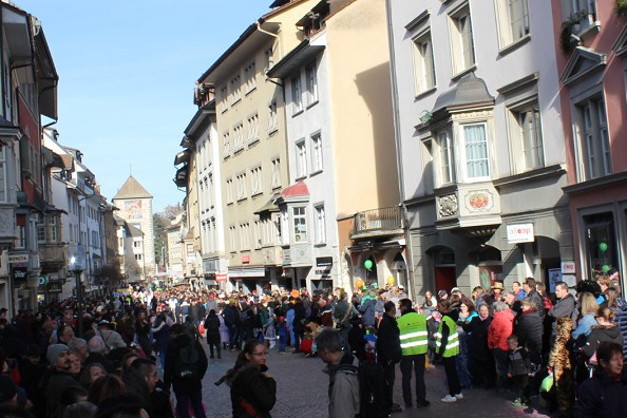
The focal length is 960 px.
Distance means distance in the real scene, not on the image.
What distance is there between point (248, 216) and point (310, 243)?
40.1ft

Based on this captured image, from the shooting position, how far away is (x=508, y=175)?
2446cm

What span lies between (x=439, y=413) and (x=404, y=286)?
59.8 feet

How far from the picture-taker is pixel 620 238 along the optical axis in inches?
765

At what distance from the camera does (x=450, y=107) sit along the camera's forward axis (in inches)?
994

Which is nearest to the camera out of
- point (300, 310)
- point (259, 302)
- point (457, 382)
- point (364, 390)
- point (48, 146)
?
point (364, 390)

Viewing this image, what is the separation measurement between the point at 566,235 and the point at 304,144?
21378 millimetres

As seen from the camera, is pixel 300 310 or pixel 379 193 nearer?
pixel 300 310

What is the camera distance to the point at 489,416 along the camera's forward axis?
14.2 meters

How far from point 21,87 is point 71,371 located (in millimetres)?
31366

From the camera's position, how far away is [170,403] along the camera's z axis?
915 centimetres

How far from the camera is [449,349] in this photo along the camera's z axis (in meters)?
15.9

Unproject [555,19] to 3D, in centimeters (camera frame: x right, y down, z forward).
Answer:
(550, -431, 2164)

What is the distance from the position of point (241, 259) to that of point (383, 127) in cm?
1956

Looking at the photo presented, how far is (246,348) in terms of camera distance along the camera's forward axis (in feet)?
28.6

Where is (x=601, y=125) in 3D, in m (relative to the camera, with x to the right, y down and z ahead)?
(6.12, -1.79, 20.32)

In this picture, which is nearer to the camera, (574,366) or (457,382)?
(574,366)

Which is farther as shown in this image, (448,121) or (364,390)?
(448,121)

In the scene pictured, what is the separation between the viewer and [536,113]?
76.3 feet

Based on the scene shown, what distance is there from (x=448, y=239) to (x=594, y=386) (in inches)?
793

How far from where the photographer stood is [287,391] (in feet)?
64.2

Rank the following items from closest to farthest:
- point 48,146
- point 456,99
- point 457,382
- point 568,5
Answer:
point 457,382 → point 568,5 → point 456,99 → point 48,146

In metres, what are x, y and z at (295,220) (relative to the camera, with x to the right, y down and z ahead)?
(-0.83, 0.49, 42.83)
